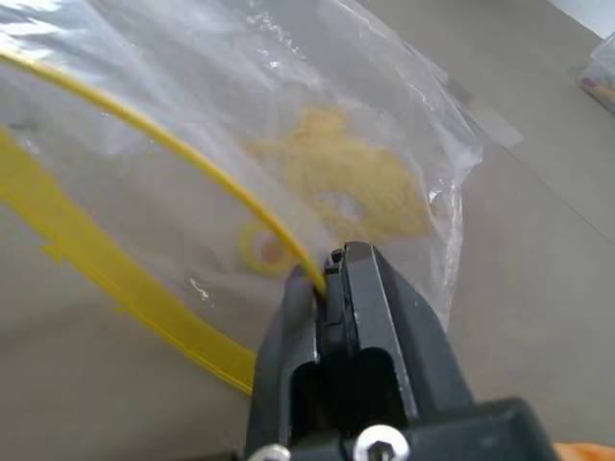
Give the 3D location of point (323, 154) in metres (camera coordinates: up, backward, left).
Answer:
(0.028, -0.138, -0.007)

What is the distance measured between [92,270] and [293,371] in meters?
0.09

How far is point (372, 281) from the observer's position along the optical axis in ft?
0.24

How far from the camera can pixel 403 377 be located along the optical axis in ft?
0.19

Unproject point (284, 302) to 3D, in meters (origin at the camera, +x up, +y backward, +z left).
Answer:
(-0.015, -0.078, 0.004)

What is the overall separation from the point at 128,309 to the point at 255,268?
44 millimetres

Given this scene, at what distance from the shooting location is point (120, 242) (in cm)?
13.8

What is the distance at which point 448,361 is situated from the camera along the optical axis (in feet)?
0.20

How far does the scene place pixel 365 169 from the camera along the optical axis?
0.14 meters

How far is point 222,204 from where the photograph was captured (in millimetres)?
141

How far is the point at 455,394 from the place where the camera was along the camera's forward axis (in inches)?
2.21

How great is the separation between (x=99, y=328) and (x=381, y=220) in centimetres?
11.2

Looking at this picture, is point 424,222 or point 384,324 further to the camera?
point 424,222

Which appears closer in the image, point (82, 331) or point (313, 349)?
point (313, 349)

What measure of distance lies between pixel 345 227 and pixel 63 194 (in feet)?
0.32

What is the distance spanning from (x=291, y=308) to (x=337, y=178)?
0.07 m

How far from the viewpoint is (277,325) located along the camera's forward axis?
0.243ft

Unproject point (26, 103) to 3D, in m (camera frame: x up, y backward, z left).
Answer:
(0.048, -0.140, 0.103)

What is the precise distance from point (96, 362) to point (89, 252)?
4.5cm

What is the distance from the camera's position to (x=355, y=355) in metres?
0.06

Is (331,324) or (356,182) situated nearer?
(331,324)
